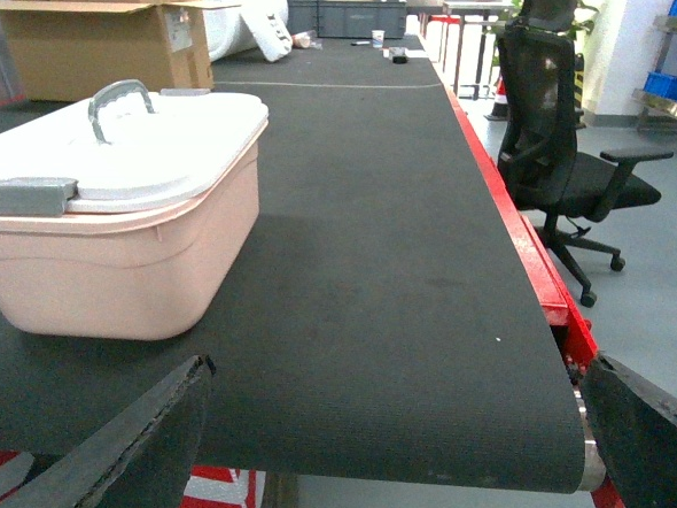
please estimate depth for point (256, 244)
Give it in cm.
60.5

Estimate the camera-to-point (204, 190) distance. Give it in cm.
38.5

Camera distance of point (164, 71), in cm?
123.4

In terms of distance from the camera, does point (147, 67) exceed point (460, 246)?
Yes.

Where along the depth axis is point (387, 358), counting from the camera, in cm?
41.9

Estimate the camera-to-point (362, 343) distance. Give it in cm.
43.7

